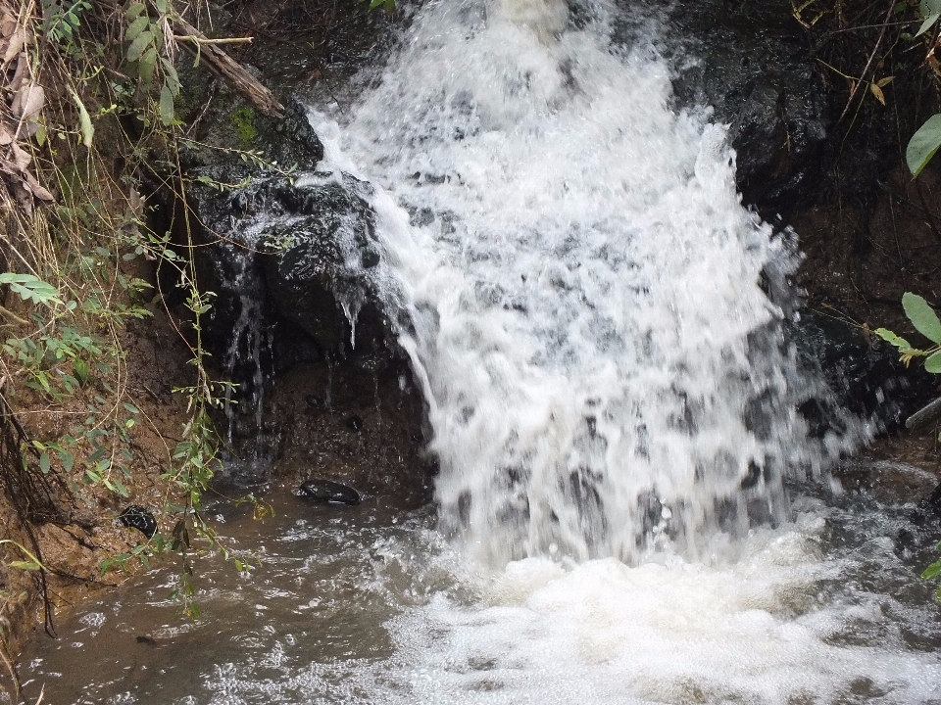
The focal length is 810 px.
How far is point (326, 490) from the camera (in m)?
3.557
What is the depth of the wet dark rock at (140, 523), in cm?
306.2
